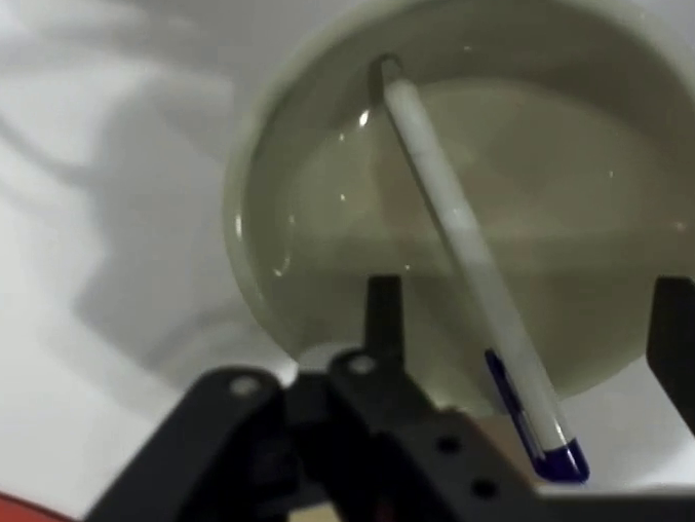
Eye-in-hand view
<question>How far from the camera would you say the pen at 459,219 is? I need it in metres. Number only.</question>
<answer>0.218</answer>
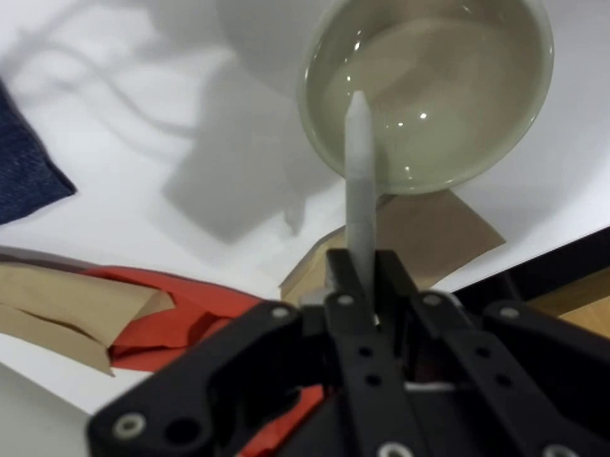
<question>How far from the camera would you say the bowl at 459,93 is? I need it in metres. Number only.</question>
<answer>0.309</answer>
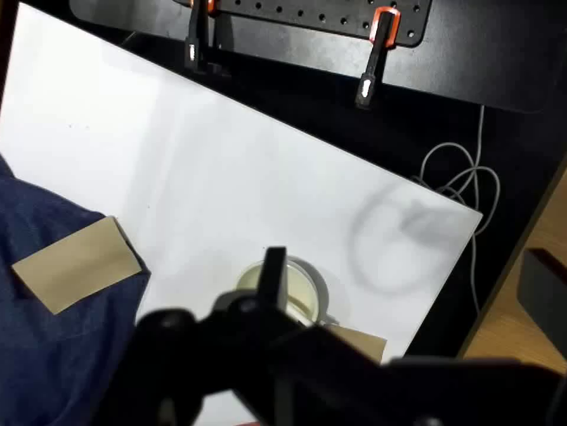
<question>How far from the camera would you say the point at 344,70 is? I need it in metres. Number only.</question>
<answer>0.576</answer>
